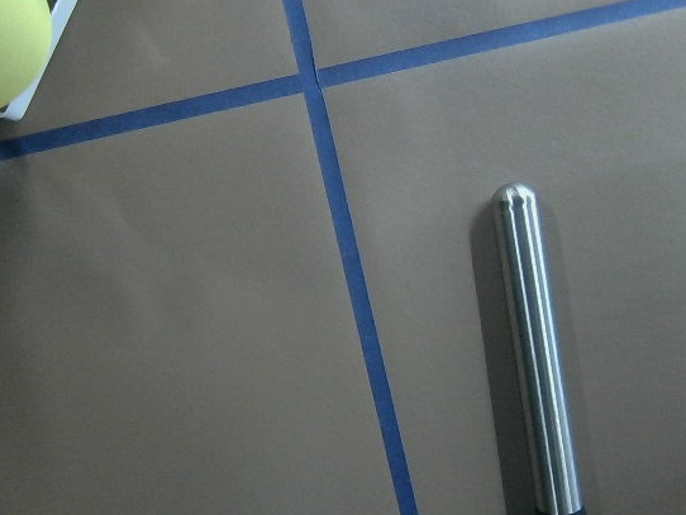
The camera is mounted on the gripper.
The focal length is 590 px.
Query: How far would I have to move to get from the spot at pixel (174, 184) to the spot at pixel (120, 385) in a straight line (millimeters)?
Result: 113 millimeters.
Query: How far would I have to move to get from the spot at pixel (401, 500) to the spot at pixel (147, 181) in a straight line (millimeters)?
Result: 223 millimeters.
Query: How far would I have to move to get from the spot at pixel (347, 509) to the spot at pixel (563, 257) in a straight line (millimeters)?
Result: 184 millimeters.
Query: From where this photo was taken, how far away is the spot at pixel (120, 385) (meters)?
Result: 0.324 meters.
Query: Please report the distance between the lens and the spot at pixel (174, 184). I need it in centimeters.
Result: 31.6 centimeters.
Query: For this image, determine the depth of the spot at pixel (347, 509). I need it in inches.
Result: 12.9 inches.
